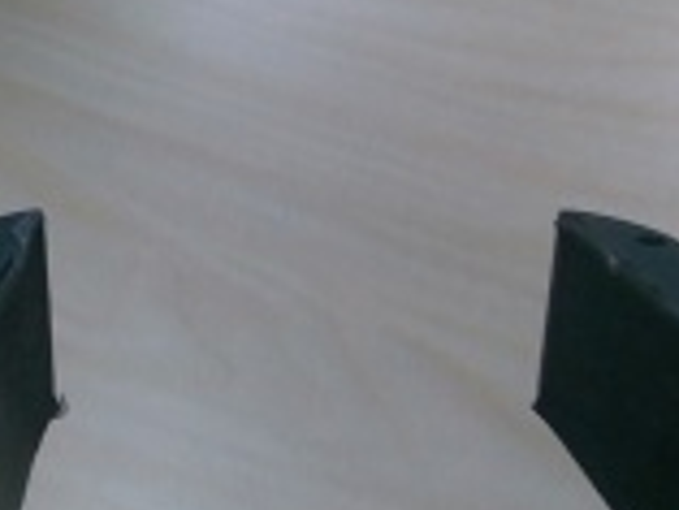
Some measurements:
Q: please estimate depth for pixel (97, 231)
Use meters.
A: 0.223
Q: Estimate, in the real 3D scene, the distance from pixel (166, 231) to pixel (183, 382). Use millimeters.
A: 42
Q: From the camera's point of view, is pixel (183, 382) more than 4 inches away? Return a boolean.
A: true
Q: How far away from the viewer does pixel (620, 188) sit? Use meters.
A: 0.233
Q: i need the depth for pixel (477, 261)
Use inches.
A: 8.6
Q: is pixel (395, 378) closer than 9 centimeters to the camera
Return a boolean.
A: false
